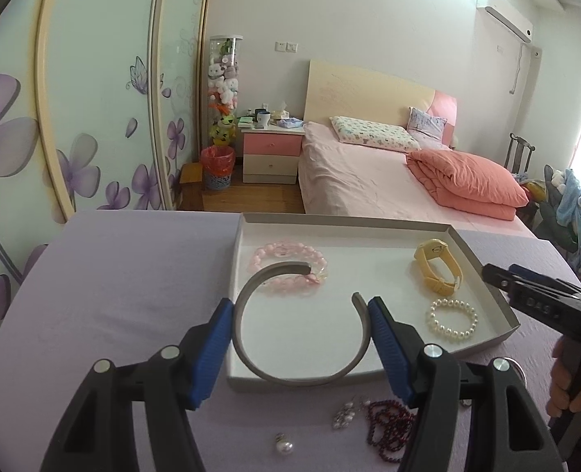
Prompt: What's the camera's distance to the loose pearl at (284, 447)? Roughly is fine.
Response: Depth: 0.14 m.

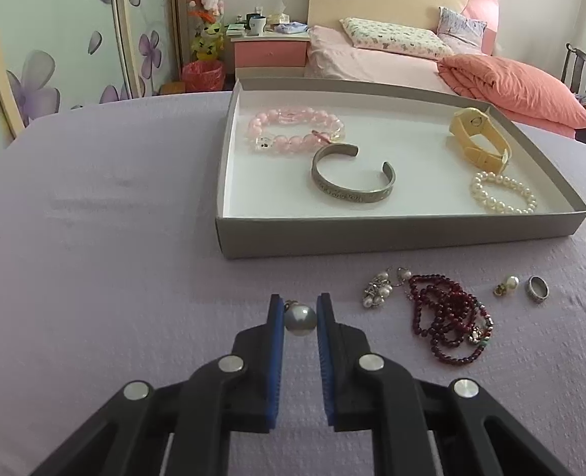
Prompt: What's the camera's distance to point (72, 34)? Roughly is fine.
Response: Depth: 0.66 m.

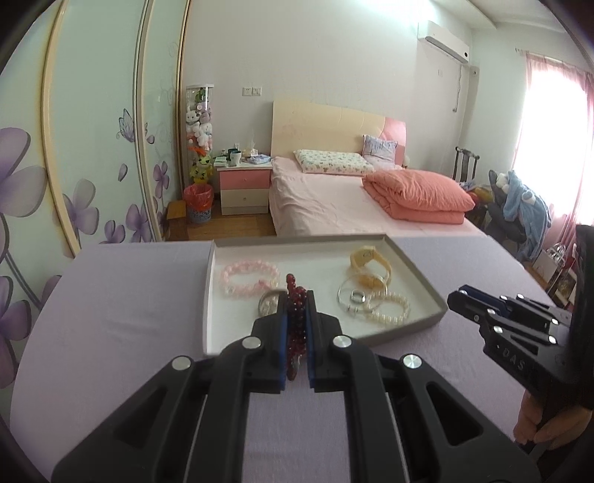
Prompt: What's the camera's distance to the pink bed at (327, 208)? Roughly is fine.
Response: Depth: 1.29 m.

